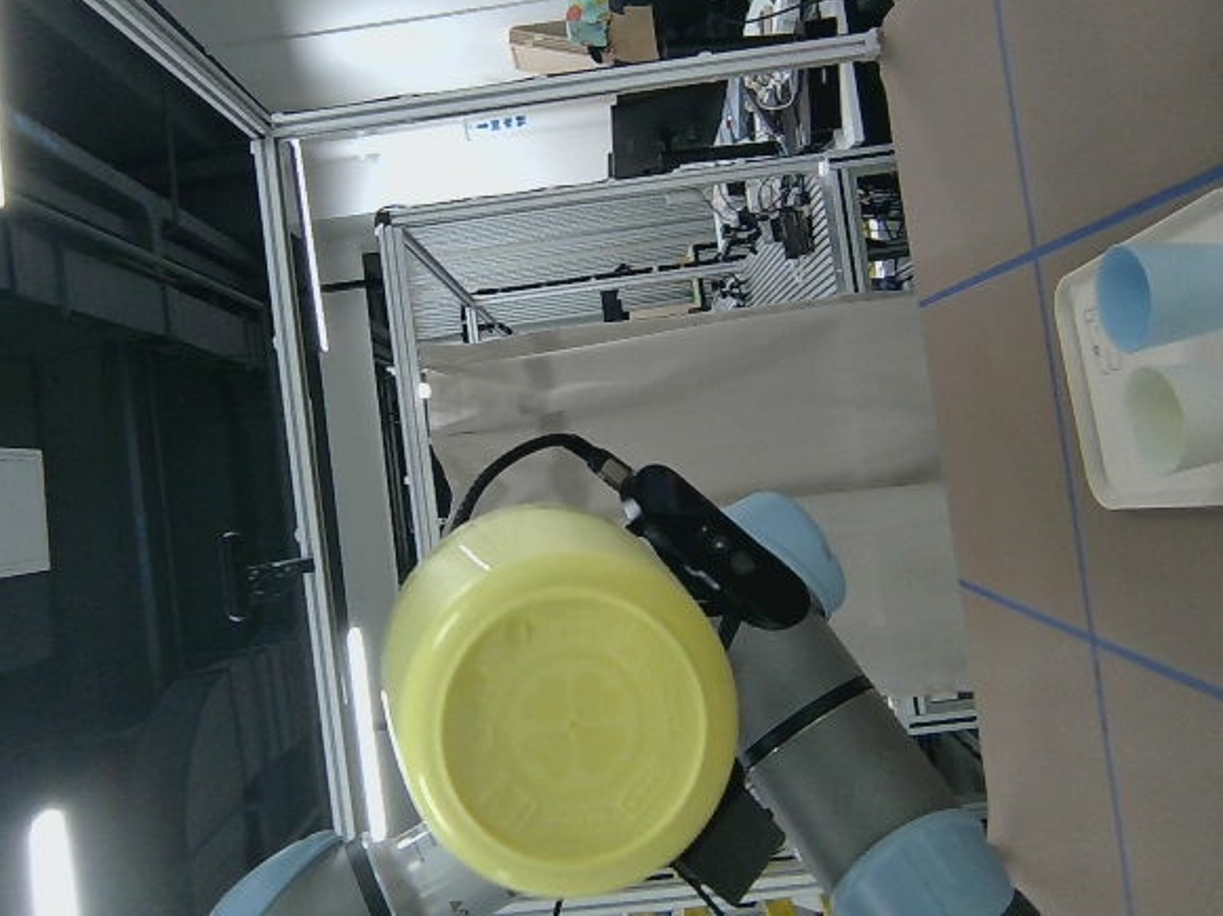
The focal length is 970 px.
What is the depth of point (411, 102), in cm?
143.8
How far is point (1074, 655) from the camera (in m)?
1.029
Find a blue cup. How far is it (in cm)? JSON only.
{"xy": [1163, 293], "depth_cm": 64.8}
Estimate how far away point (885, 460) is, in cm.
196.5
